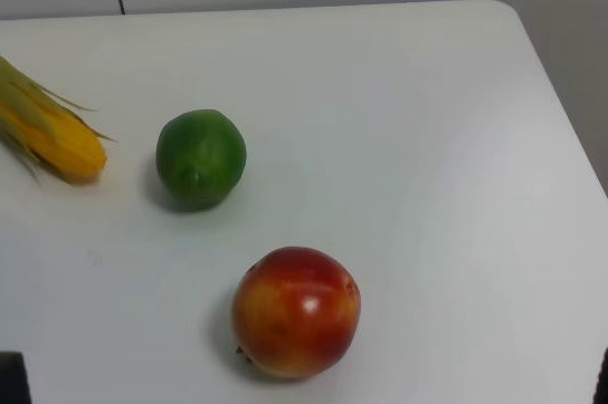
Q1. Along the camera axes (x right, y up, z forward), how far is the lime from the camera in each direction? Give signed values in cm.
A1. (-7.0, 5.3, 47.7)

